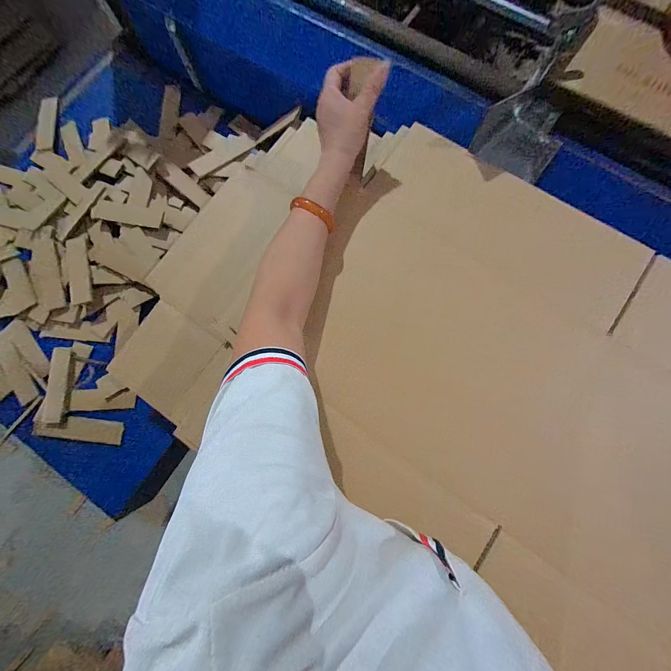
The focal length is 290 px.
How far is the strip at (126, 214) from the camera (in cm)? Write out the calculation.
Edge pixels: (91, 209), (161, 220)
Actual size: about 14.0 cm
Size in the image = sqrt((161 - 91)^2 + (220 - 209)^2) = 71 px
Depth = focal length * actual size / size in the image = 290 * 14.0 / 71 = 57.2 cm
